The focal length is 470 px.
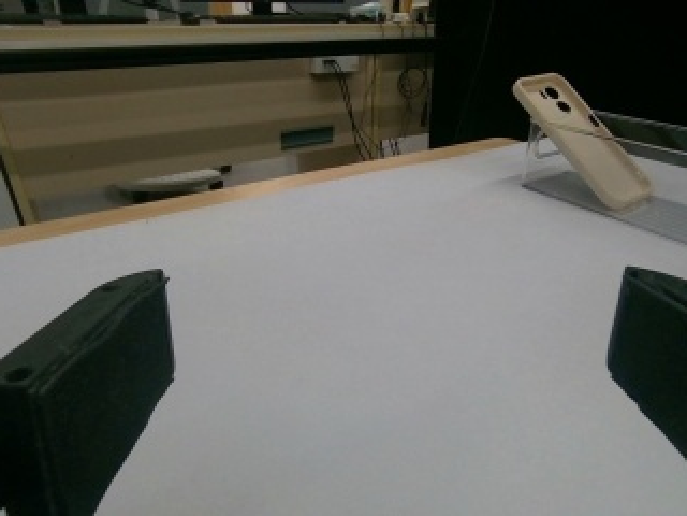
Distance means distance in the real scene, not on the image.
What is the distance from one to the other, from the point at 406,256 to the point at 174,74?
4.039 feet

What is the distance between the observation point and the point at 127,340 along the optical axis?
0.244 feet

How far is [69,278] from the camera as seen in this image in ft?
1.09

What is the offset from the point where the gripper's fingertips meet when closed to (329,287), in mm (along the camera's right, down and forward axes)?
(-19, 13, 212)

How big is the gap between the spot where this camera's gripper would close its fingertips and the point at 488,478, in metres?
0.13

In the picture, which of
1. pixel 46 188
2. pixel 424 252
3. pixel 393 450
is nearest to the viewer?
pixel 393 450

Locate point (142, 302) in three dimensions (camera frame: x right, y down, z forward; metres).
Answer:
(-0.034, 0.008, 0.080)

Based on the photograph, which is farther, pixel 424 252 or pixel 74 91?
pixel 74 91

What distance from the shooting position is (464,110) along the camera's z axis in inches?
62.18

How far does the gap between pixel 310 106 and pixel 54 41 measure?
2.503 ft

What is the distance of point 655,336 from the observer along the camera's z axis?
0.269ft

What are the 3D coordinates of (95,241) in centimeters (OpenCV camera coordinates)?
(-20.6, -1.3, 38.4)

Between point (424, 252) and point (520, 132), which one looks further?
point (520, 132)

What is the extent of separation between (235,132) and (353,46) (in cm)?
47.7

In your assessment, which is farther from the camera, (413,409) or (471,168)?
(471,168)

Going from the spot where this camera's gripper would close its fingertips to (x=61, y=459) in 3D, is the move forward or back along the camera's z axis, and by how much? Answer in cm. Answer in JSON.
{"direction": "back", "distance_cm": 5.5}

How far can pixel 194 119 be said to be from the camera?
142.5cm

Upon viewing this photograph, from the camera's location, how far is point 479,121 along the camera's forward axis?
1.55 metres

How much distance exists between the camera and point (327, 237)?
0.40 m

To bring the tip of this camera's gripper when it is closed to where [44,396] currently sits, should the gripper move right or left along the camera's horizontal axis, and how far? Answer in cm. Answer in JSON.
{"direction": "left", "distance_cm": 4.5}

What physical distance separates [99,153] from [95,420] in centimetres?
146.5

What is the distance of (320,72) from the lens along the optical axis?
1563 millimetres

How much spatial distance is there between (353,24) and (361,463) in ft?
5.33

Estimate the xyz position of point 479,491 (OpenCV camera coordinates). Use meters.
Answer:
(0.055, 0.094, 0.187)

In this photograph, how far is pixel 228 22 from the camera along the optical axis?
144.6 centimetres

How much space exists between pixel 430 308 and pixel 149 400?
9.43 inches

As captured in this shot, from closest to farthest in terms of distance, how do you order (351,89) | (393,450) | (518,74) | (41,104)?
(393,450) → (41,104) → (518,74) → (351,89)
